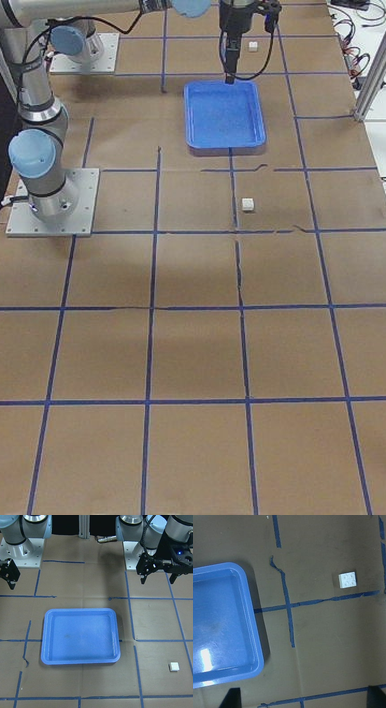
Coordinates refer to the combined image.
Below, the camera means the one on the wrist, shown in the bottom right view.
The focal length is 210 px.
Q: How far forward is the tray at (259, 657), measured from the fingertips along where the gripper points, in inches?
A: 12.1 inches more.
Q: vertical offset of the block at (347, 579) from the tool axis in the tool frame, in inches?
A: 4.2 inches up in the tool frame.
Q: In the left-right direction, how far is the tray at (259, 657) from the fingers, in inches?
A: Roughly 3.1 inches to the left.
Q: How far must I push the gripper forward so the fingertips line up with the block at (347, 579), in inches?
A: Still 12.5 inches.
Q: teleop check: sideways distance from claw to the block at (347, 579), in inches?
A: My estimate is 4.8 inches to the right.
